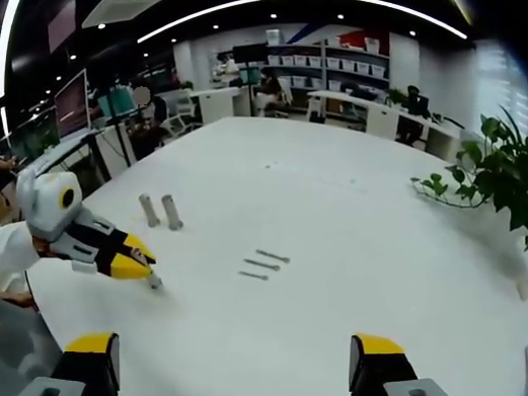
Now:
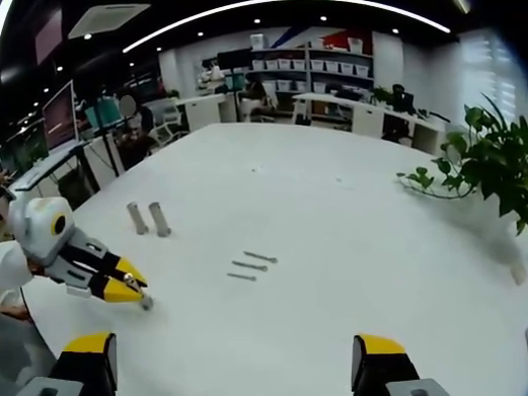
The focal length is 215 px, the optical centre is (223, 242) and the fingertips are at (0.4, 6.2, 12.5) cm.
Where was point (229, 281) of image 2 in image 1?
[239, 279]
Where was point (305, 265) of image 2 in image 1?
[317, 266]
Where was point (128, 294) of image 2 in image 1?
[135, 268]
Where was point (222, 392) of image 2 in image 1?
[226, 387]
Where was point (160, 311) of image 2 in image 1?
[169, 297]
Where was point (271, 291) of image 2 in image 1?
[281, 290]
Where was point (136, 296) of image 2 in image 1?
[144, 271]
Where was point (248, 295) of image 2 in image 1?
[259, 293]
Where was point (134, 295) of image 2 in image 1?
[142, 270]
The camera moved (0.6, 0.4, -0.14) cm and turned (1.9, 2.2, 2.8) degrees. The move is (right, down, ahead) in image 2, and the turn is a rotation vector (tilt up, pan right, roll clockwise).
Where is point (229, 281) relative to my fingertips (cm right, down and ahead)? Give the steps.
In image 1: (239, 279)
Lens distortion: small
Without the rotation = (239, 279) rotated by (-1.9, -2.2, -2.8) degrees = (233, 286)
Shift in y = 286 - 281 = 5 px, too small to triangulate
Depth ≈ 29.2 cm
Right of the camera ≈ 0.7 cm
Down from the camera ≈ 5.4 cm
Offset = (right, down, depth) - fingertips = (0.7, 5.4, 29.2) - (0.4, 6.2, 12.5) = (0.3, -0.8, 16.7) cm
Would the fingertips close on that exact spot? no
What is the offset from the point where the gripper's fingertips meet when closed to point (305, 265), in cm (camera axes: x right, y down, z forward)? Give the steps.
In image 1: (317, 266)
Lens distortion: small
Without the rotation = (317, 266) rotated by (-1.9, -2.2, -2.8) degrees = (309, 268)
Shift in x = 309 - 305 = 4 px, too small to triangulate
Depth ≈ 29.2 cm
Right of the camera ≈ 11.7 cm
Down from the camera ≈ 3.3 cm
Offset = (right, down, depth) - fingertips = (11.7, 3.3, 29.2) - (0.4, 6.2, 12.5) = (11.3, -2.9, 16.7) cm
Would the fingertips close on that exact spot? no
